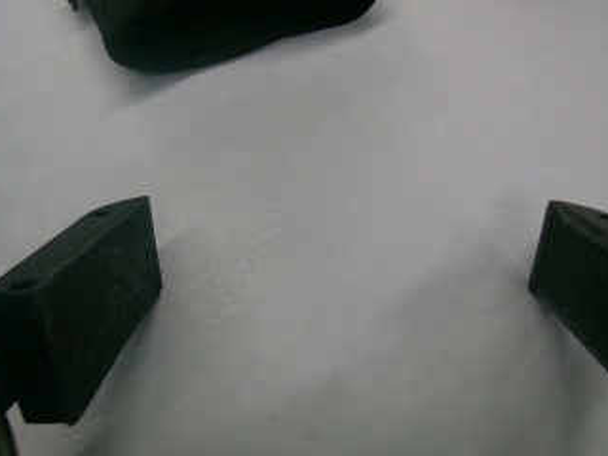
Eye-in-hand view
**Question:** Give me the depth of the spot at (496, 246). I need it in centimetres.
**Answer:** The depth is 10.3 cm.

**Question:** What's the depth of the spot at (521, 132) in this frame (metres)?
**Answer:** 0.118 m, roughly.

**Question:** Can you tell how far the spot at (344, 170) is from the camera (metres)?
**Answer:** I'd say 0.113 m.

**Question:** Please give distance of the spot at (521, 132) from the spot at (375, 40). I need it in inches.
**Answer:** approx 2.1 in

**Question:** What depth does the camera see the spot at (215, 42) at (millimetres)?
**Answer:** About 127 mm from the camera.

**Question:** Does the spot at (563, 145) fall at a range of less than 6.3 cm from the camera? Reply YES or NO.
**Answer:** NO

